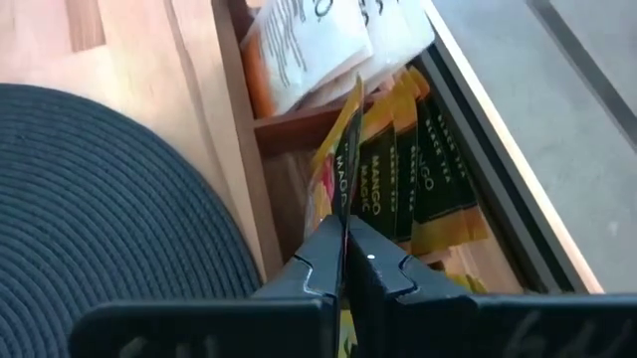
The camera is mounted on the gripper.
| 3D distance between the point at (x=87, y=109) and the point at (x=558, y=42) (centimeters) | 158.9 |
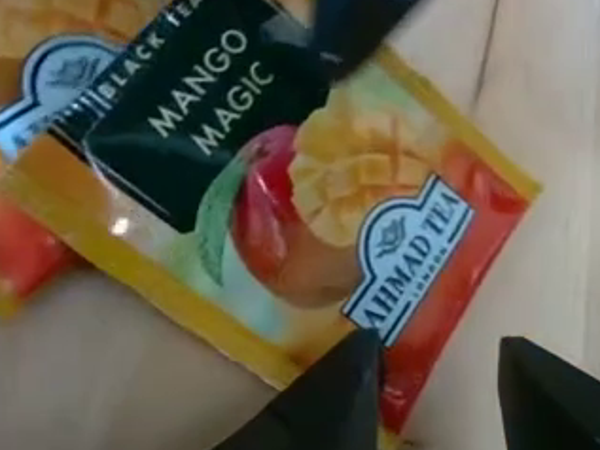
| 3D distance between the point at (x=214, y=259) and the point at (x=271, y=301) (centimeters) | 1.1 |
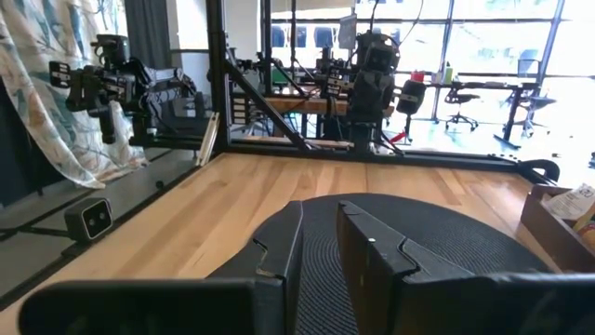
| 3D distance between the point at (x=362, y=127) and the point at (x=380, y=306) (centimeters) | 70.0 |
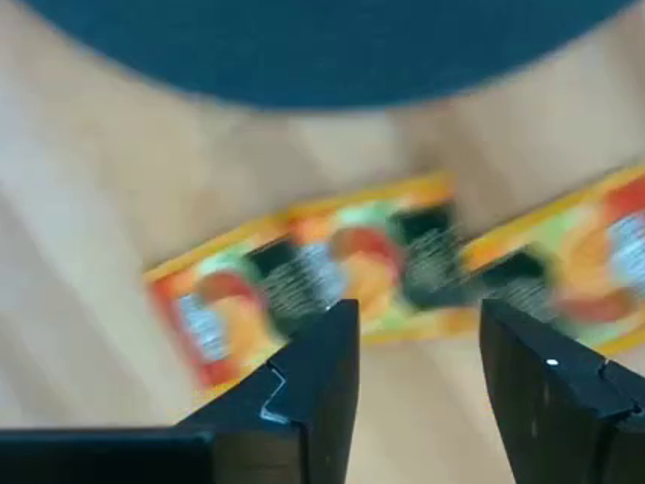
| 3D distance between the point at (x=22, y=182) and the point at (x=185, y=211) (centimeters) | 8.0 |
